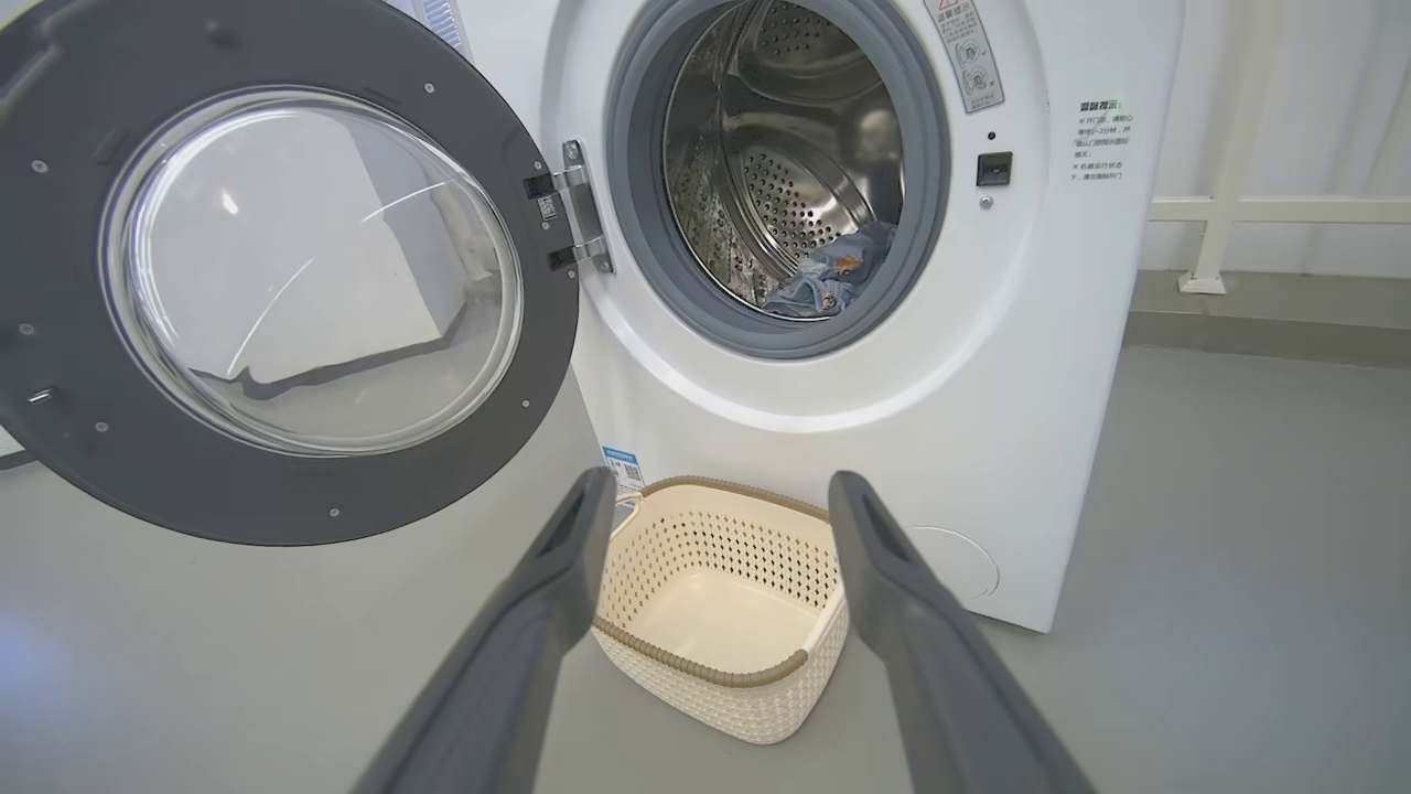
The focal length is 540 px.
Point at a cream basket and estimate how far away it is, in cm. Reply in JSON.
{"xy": [717, 597], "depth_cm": 62.3}
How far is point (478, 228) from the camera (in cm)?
45.4
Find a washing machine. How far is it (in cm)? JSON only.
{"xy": [1025, 364], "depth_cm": 37.8}
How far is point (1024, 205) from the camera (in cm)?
34.3
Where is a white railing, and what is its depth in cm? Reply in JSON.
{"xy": [1246, 210], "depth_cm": 76.8}
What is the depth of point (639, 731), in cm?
49.6
